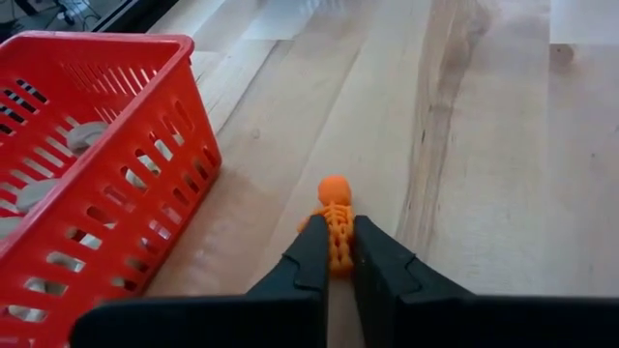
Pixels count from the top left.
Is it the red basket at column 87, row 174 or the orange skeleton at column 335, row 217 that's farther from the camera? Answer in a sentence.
Out of the red basket at column 87, row 174 and the orange skeleton at column 335, row 217, the one further from the camera is the orange skeleton.

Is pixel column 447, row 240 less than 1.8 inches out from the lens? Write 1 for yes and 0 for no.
0

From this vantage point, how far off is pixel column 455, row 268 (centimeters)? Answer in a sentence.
Pixel column 455, row 268 appears at a camera distance of 9.9 centimeters.

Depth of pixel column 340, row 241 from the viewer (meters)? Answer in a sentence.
Pixel column 340, row 241 lies at roughly 0.094 meters from the camera.

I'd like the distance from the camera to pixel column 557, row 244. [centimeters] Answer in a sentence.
Pixel column 557, row 244 lies at roughly 9.6 centimeters from the camera.

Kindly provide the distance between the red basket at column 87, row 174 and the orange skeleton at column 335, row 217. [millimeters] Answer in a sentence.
Taking depth into account, the red basket at column 87, row 174 and the orange skeleton at column 335, row 217 are 72 millimeters apart.

